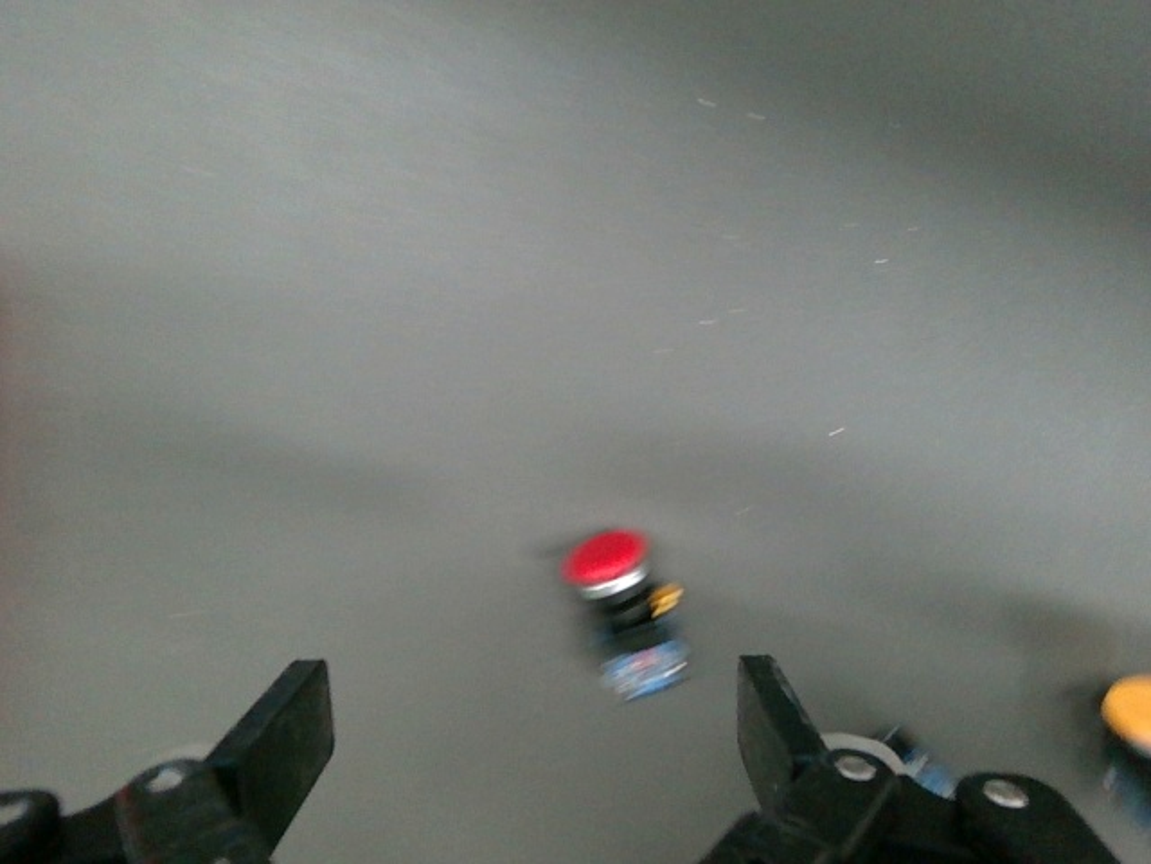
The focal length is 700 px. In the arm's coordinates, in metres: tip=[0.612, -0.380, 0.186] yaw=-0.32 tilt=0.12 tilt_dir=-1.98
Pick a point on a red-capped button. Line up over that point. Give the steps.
Red-capped button: pixel (619, 611)
Spot straight below the gripper: (564, 485)
Offset right in the image: about 0.026 m
Offset up in the image: about -0.057 m
Image right, in the arm's axes = (cos(yaw), sin(yaw)) = (cos(-0.32), sin(-0.32)) = (0.949, -0.315)
Image up, in the arm's axes = (-sin(yaw), cos(yaw)) = (0.315, 0.949)
Move = offset right * image right + offset up * image up = 0.026 * (0.949, -0.315) + (-0.057) * (0.315, 0.949) = (0.007, -0.062) m
Goal = tip + move = (0.612, -0.380) + (0.007, -0.062) = (0.619, -0.442) m
Length of the move = sqrt(0.007^2 + (-0.062)^2) = 0.062 m
Lined up already (within 0.02 m)? 0.062 >= 0.02, so no
